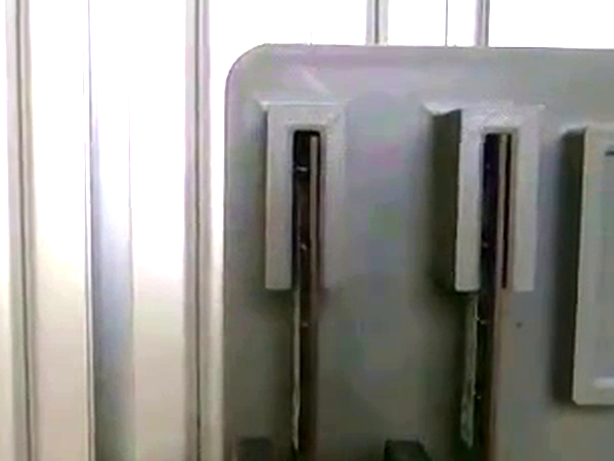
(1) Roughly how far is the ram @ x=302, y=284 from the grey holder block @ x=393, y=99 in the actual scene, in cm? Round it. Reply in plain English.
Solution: They're about 4 centimeters apart.
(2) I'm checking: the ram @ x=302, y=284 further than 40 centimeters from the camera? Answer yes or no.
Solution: no
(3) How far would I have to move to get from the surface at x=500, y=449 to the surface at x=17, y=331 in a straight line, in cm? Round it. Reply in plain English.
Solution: They're about 11 centimeters apart.
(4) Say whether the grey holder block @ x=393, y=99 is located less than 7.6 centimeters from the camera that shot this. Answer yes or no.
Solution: no
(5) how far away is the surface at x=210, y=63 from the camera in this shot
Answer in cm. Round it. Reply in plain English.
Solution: I'd estimate 18 centimeters.
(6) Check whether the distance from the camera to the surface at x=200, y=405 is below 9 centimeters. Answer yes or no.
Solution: no
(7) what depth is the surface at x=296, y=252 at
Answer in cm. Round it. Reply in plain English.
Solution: It's about 16 centimeters away.
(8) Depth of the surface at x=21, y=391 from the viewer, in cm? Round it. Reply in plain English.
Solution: It's roughly 18 centimeters from the lens.
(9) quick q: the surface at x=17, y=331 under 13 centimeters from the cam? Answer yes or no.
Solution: no
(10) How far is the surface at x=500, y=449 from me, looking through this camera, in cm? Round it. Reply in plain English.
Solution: Its depth is about 17 centimeters.
